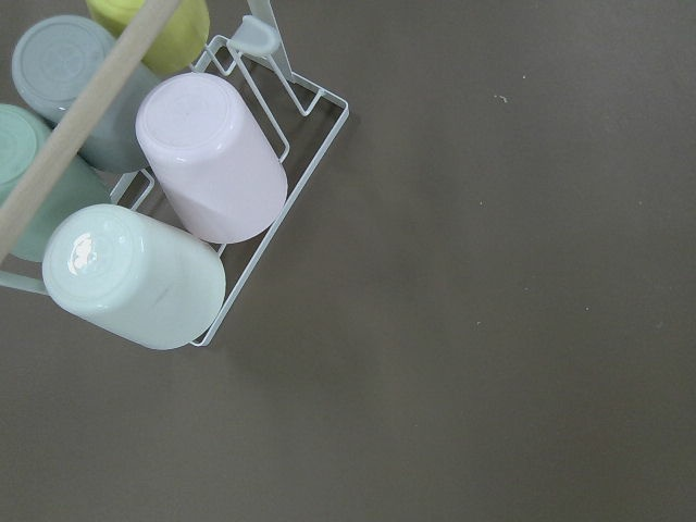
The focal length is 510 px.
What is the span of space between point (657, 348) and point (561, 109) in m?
0.198

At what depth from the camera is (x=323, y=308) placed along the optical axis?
0.387 metres

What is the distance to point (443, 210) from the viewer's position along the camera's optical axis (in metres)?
0.395

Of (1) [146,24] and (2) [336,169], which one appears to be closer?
(1) [146,24]

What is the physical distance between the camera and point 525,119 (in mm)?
405

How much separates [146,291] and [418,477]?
0.235 metres

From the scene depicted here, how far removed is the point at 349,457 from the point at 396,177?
21.5 cm

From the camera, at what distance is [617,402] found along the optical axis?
0.367 metres

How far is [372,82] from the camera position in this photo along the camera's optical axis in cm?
41.5

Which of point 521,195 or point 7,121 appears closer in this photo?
point 7,121

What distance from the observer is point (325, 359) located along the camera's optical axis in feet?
1.249

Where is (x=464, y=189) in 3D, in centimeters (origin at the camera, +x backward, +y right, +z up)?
(-39.7, 9.1, 5.8)

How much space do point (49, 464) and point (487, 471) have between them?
0.324 metres

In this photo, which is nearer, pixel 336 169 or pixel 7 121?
pixel 7 121

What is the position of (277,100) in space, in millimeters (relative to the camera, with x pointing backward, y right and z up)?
(-415, -58, 134)

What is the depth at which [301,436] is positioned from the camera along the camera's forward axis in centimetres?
37.2

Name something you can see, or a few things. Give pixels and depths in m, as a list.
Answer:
- mug rack (249, 268): 0.391 m

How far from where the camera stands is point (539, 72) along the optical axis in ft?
1.348
